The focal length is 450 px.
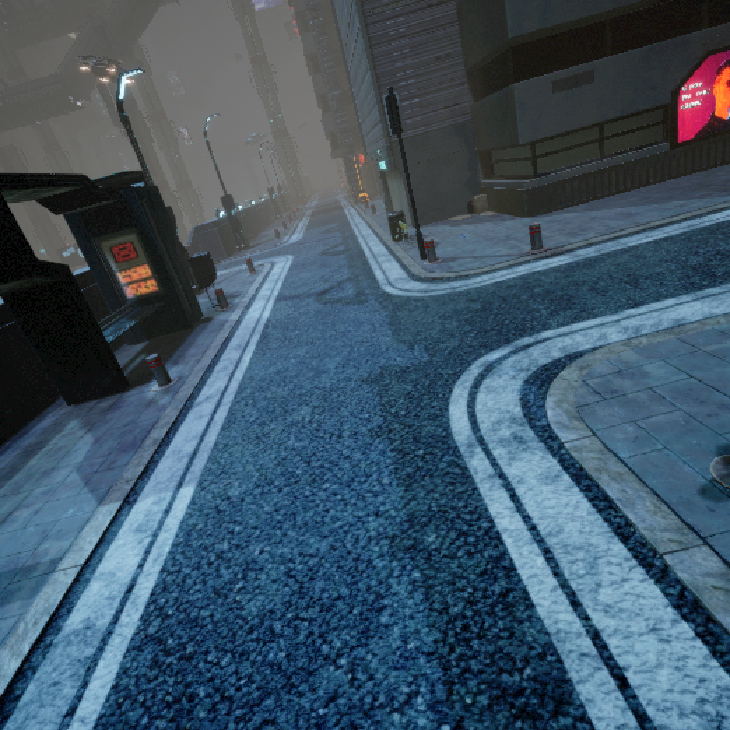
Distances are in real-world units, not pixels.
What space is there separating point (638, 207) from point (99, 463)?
490 inches

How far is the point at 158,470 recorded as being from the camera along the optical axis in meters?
5.36

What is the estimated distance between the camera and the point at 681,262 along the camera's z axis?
23.5ft

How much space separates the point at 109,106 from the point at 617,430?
5745cm

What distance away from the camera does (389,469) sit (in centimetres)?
425

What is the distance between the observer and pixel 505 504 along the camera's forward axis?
11.5 feet

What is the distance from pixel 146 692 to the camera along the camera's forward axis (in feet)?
9.25

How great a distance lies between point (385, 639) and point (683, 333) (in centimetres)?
468

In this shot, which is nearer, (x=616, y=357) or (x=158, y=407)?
(x=616, y=357)

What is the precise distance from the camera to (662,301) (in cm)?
606

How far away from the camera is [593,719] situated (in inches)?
84.8

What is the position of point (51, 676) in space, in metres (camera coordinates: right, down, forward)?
(-2.19, 2.17, 3.11)

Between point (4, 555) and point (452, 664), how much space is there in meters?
4.61

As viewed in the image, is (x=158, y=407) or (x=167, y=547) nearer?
(x=167, y=547)

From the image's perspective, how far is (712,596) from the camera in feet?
8.21

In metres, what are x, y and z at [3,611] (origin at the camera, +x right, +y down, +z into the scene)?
(-3.08, 2.10, 3.79)

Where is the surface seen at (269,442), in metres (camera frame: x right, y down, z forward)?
(-1.13, 0.91, 5.25)

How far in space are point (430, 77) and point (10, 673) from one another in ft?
57.1

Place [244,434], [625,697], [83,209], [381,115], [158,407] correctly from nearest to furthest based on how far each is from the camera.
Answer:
[625,697] → [244,434] → [158,407] → [83,209] → [381,115]

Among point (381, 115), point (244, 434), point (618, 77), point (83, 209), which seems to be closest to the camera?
point (244, 434)

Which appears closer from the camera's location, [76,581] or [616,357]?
[76,581]

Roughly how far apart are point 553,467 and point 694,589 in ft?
4.31

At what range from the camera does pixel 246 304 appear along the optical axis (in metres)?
12.3
